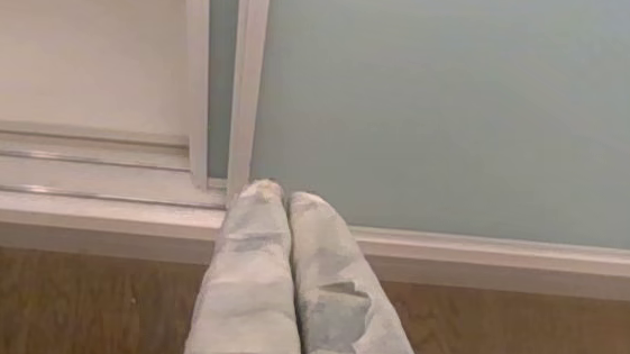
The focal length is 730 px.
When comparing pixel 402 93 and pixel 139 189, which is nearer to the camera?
pixel 402 93

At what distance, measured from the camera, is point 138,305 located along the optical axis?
742 mm

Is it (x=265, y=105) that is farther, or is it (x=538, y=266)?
(x=538, y=266)

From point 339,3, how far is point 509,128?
19.2 centimetres

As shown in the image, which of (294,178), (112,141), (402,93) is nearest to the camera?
(402,93)

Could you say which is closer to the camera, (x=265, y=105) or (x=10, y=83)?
(x=265, y=105)

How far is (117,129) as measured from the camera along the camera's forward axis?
2.486 ft

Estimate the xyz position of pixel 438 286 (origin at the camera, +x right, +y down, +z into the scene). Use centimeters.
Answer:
(13.3, 12.2, 81.2)

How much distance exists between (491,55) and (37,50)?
516 millimetres

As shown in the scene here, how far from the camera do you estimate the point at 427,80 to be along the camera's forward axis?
54.1 cm

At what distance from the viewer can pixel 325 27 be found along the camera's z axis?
49.1 centimetres

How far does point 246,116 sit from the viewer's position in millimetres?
566

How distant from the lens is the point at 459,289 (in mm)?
814

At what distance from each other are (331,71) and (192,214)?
26.8 centimetres

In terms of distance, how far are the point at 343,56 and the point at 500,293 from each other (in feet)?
1.358

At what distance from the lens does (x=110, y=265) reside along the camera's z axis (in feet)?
2.494

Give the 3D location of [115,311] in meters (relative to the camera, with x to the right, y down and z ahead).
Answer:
(-0.212, 0.142, 0.734)

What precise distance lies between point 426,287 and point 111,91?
16.06 inches

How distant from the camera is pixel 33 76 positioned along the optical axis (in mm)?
775

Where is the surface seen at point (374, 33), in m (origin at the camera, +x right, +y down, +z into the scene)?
(0.037, -0.094, 0.499)

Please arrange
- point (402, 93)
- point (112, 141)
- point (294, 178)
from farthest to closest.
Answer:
point (112, 141) > point (294, 178) > point (402, 93)

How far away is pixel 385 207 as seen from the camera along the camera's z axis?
0.695m

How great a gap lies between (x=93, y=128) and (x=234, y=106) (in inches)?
10.25
